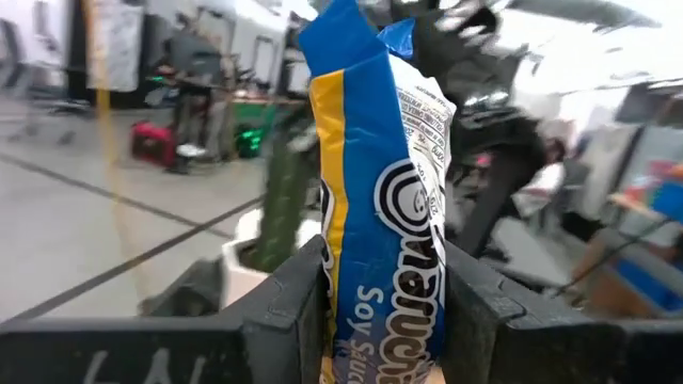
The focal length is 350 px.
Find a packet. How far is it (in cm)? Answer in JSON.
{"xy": [368, 304], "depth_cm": 8.0}
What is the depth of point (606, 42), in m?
3.703
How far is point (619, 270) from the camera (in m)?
2.757
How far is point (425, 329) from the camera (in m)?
0.081
